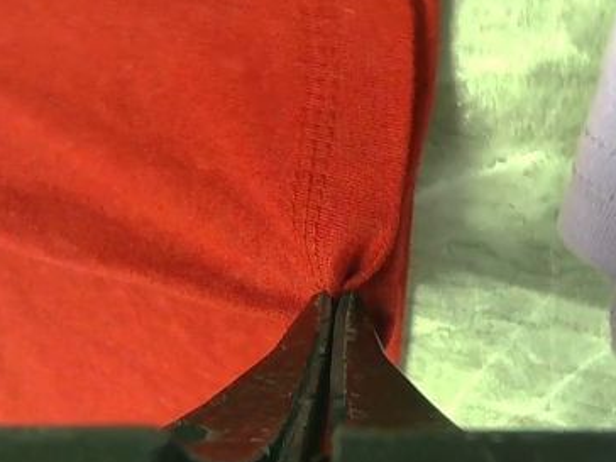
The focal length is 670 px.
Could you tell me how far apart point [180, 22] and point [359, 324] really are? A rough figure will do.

8 centimeters

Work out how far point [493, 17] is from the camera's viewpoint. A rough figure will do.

13 centimeters

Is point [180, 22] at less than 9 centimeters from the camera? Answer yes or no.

No

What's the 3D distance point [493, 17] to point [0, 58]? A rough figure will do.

14 centimeters

